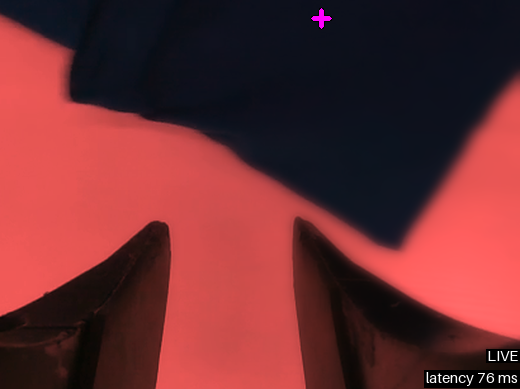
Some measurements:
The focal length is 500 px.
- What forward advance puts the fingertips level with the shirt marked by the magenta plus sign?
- 123 mm
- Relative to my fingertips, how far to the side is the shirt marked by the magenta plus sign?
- 43 mm to the right
